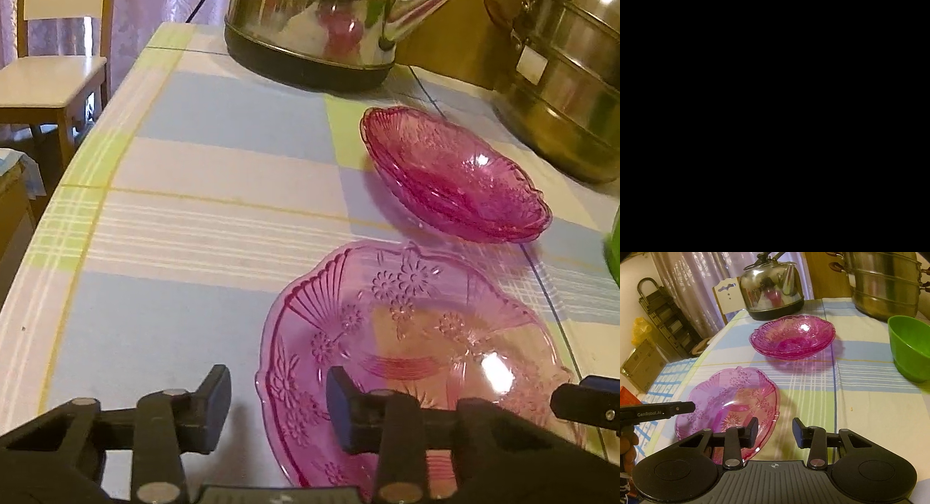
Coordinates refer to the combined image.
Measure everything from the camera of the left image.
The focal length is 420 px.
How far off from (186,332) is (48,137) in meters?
1.225

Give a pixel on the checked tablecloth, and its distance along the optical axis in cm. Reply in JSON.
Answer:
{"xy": [207, 199], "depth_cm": 27.2}

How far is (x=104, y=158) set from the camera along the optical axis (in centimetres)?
27.7

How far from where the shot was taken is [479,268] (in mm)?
301

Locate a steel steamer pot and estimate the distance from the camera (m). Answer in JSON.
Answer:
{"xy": [597, 77], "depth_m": 0.383}

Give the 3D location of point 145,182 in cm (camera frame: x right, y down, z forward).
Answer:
(-11.3, -4.9, 26.9)

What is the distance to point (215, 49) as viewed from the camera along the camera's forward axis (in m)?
0.466

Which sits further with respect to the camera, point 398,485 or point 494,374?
point 494,374

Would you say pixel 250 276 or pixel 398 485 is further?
pixel 250 276

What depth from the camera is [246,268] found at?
9.47 inches

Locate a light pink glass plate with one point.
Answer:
(412, 332)

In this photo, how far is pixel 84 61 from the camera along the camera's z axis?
1.115m

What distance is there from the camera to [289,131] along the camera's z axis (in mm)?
362

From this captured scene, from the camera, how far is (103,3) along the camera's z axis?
1.038m

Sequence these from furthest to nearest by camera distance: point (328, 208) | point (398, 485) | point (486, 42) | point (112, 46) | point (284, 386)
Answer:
point (112, 46) → point (486, 42) → point (328, 208) → point (284, 386) → point (398, 485)

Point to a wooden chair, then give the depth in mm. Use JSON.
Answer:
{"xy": [51, 61], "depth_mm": 1086}

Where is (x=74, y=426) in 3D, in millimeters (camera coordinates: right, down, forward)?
(-52, 38, 75)

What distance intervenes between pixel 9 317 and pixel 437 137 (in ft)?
1.216

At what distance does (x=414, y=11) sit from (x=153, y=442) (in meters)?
0.440

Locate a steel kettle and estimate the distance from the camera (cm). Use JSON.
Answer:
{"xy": [318, 4], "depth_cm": 37.2}

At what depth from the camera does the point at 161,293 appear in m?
0.212

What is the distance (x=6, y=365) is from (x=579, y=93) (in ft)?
1.983
